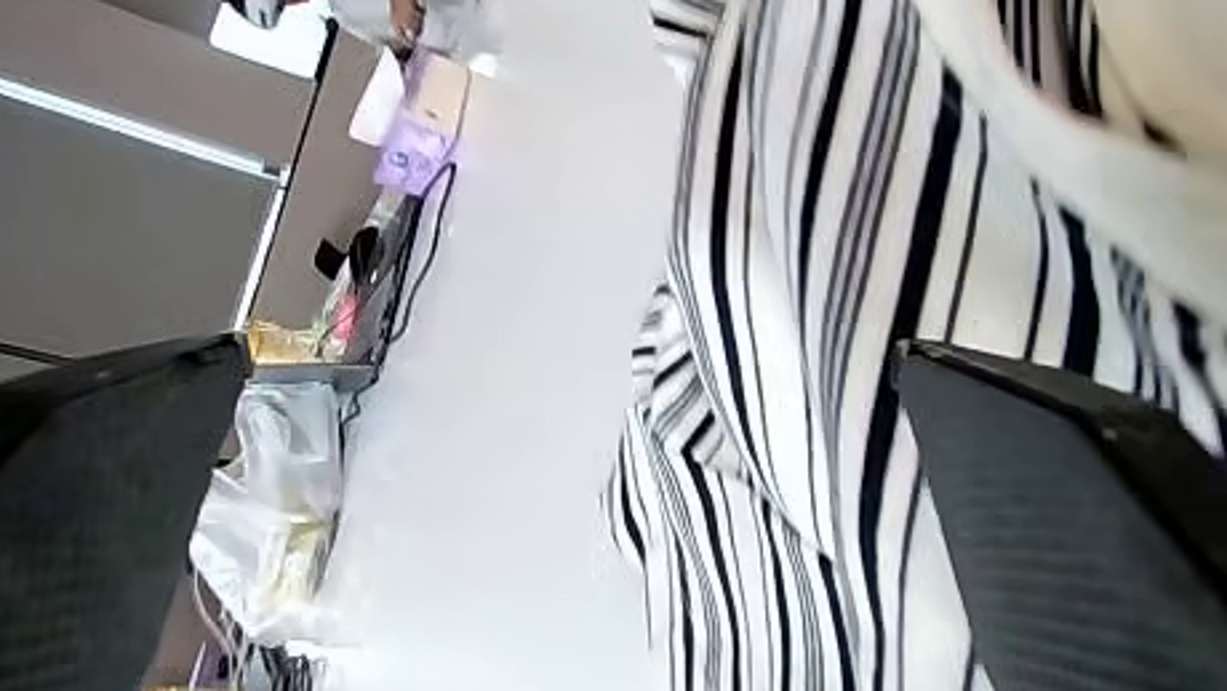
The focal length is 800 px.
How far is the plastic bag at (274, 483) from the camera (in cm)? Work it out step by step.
Physical span ≈ 25.4 cm
Opposite edges: (240, 625), (299, 386)
Span in the image = √((299 - 240)² + (625 - 386)²) = 246 px
Depth = focal length · physical span / span in the image = 800 · 25.4 / 246 = 82.6 cm
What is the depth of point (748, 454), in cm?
19.2
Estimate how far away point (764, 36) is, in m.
0.219
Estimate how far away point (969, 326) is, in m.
0.146
